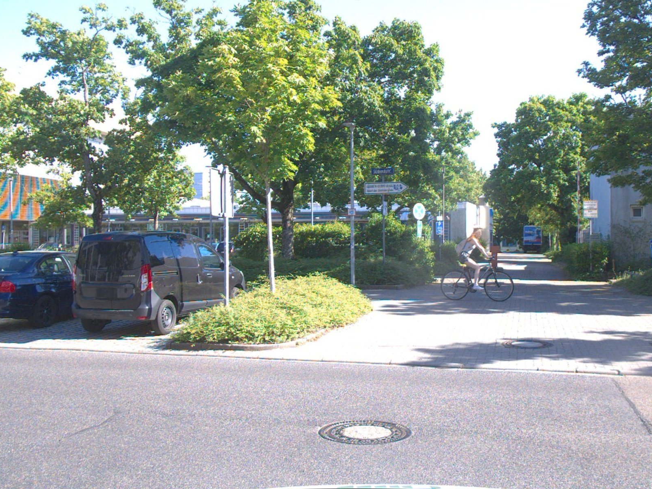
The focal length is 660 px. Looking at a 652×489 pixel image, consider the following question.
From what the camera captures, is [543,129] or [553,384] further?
[543,129]

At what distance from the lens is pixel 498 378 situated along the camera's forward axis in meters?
7.89

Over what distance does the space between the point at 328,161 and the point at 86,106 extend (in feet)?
29.5

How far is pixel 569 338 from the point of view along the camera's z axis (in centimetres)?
1052

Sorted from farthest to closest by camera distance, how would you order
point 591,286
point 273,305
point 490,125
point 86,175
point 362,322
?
point 490,125, point 86,175, point 591,286, point 362,322, point 273,305

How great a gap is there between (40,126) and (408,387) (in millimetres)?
19628

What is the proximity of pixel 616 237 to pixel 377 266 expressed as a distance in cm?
1604

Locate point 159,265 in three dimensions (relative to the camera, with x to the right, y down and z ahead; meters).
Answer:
(-2.95, 0.35, 11.78)

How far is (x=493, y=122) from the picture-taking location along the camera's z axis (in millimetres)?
52060

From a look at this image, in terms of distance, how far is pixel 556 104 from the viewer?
4904cm

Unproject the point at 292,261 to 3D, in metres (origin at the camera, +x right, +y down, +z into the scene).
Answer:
(-1.10, 0.52, 21.65)

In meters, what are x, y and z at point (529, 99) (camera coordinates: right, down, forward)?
(15.85, -10.77, 50.55)

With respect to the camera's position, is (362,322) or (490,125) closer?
(362,322)

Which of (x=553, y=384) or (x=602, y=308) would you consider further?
(x=602, y=308)

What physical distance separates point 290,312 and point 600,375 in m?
5.28

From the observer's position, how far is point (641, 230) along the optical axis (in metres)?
26.7

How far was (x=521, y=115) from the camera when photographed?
4915 centimetres

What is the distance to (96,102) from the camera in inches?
940

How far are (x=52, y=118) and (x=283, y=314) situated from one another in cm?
1656

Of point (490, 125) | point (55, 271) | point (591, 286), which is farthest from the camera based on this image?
point (490, 125)

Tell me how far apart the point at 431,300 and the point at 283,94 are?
7190 mm

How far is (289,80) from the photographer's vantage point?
10833 millimetres

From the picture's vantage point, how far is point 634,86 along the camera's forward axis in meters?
18.3
